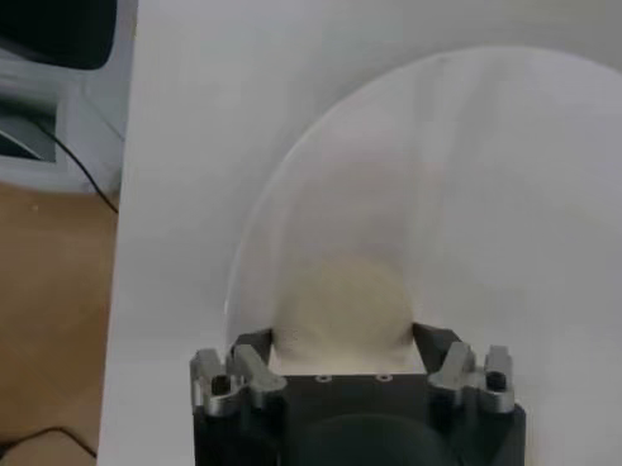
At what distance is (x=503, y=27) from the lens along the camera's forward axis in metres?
0.25

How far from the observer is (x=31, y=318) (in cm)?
101.8

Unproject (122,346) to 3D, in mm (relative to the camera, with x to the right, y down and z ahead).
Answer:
(-113, 68, 251)

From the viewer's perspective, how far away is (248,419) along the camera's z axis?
0.14m

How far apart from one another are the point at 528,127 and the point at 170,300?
9.19 inches

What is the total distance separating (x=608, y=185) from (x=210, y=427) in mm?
253

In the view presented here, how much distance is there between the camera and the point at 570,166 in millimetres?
241

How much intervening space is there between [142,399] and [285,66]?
0.713ft

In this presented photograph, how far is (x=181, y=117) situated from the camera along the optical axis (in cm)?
25.0

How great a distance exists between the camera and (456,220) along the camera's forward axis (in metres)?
0.25

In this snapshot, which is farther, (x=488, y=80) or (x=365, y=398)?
(x=488, y=80)

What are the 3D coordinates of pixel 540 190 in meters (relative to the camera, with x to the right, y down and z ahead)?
(0.137, -0.025, 0.245)

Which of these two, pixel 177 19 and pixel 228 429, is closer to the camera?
pixel 228 429

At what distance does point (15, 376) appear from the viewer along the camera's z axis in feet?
3.35

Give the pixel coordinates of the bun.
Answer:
[341,298]

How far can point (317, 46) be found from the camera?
25.0 cm

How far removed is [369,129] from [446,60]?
54 millimetres
